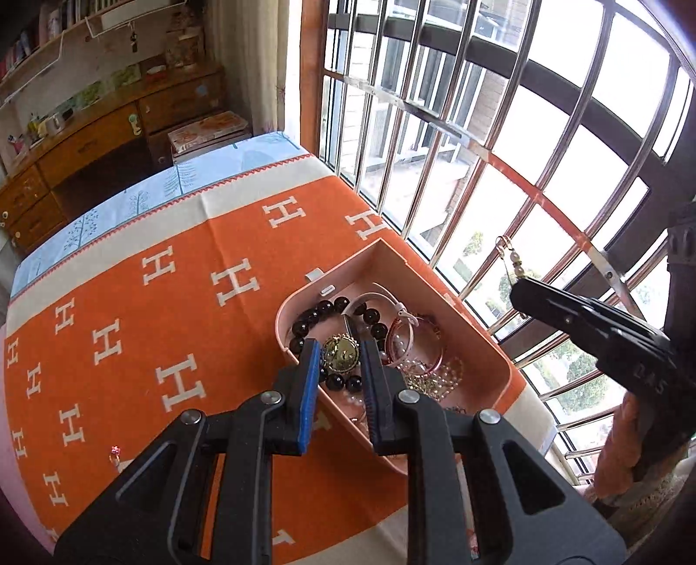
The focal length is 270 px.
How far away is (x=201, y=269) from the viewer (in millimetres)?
269

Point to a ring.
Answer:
[115, 451]

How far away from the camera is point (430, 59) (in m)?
0.40

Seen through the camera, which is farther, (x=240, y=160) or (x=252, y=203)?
(x=240, y=160)

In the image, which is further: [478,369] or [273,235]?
[273,235]

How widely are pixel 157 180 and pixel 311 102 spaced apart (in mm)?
600

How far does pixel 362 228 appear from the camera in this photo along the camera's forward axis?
1.059ft

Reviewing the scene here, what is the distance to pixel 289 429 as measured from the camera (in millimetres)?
67

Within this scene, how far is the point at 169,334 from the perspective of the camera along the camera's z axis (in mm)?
222

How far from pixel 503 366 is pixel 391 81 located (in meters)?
0.64

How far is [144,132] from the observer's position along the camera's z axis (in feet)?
2.28

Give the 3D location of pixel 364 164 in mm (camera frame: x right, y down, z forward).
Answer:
(71, -325, 759)

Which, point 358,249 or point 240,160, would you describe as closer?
point 358,249

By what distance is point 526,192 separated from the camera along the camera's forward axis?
0.36 metres

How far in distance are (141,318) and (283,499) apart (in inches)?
8.91

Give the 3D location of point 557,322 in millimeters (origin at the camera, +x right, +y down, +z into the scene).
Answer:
(115, 27, 105)

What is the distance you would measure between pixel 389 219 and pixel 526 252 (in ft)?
1.56

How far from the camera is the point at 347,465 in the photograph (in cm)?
17.4
